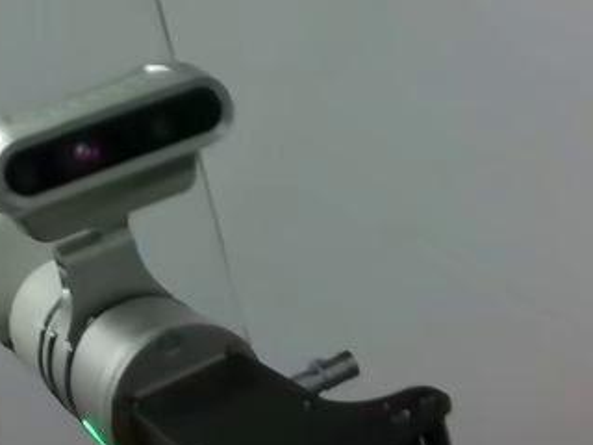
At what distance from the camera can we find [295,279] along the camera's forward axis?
2.679 ft

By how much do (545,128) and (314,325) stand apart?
0.240 m

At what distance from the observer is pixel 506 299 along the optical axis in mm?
836

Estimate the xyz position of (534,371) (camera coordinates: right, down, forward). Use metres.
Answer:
(0.168, 0.106, 0.823)

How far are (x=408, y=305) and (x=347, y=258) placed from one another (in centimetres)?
5.5

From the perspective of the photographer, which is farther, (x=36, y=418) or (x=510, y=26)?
(x=510, y=26)

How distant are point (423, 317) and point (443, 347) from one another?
2.5 cm

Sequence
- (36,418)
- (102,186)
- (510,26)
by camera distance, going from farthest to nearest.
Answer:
1. (510,26)
2. (36,418)
3. (102,186)

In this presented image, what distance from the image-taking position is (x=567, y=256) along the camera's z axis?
33.59 inches

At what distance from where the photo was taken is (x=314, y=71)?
863 mm

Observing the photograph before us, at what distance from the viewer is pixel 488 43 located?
0.894m

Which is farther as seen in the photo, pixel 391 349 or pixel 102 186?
pixel 391 349

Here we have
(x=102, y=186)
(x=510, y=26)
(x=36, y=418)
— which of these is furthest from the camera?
(x=510, y=26)

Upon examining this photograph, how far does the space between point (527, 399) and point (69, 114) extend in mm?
507

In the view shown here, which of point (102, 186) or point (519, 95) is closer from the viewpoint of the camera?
point (102, 186)

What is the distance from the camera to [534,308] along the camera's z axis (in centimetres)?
83.7

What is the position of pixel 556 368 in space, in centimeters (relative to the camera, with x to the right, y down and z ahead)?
(18.4, 10.3, 82.6)

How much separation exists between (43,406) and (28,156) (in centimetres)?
40.2

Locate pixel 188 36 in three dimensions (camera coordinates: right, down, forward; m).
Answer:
(-0.083, -0.143, 0.852)

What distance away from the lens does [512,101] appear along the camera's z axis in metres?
0.883

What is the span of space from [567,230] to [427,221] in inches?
4.13

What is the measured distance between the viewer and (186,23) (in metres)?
0.854

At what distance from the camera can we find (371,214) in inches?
33.04
